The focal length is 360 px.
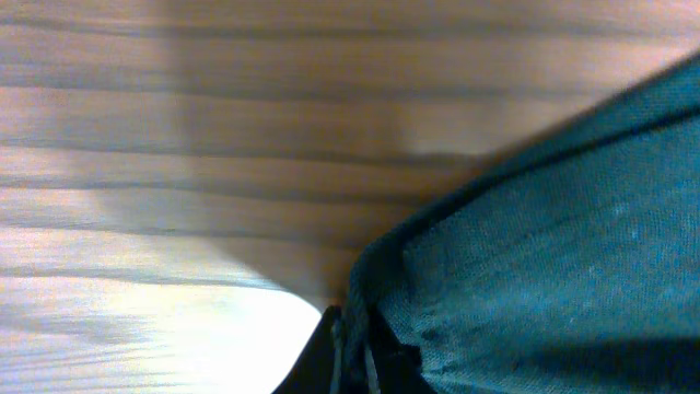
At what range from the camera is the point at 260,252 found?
88mm

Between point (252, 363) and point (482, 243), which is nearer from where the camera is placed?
point (482, 243)

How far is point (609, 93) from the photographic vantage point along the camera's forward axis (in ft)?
0.24

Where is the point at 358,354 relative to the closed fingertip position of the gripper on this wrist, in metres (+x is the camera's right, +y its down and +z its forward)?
(0.002, 0.002, -0.014)

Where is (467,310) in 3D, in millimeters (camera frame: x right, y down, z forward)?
(29, 28, 88)

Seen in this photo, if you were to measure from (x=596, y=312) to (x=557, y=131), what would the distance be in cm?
5.0

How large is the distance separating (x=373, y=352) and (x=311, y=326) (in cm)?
3.6

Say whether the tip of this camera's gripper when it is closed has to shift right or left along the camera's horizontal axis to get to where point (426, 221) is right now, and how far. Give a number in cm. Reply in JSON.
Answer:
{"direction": "right", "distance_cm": 1.8}

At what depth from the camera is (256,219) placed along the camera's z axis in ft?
0.28

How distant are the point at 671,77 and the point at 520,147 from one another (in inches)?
1.32

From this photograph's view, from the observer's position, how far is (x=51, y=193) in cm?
8.0

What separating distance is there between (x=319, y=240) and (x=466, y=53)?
0.173 ft

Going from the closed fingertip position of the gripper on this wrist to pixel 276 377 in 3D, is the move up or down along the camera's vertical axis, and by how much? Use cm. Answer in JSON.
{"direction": "down", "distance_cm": 2.0}

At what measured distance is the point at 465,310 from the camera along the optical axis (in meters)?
0.09

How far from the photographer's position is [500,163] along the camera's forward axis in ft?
0.26

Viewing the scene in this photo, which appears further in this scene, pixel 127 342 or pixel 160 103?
pixel 127 342

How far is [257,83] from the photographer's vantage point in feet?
0.24

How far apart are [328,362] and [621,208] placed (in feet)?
0.24

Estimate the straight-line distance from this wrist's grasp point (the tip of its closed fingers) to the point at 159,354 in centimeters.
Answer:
5.6

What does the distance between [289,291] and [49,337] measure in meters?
0.07

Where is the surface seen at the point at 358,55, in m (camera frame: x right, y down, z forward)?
(0.001, -0.028, 0.071)

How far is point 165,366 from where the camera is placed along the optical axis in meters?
0.10

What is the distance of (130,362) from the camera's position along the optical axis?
0.10m

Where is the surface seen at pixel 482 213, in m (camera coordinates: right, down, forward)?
(0.030, 0.004, 0.081)
